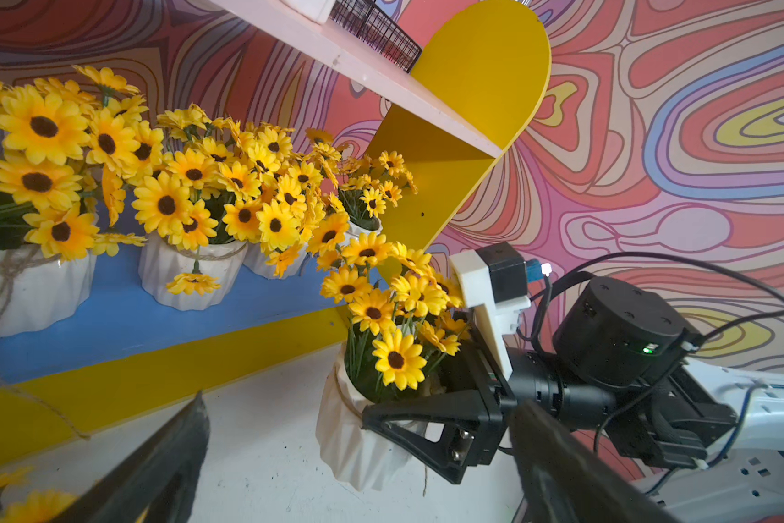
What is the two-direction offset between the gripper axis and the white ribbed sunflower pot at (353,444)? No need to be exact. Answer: Move 0 inches to the left and 6 inches down.
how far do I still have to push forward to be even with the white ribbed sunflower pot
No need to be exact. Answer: Approximately 3 inches.
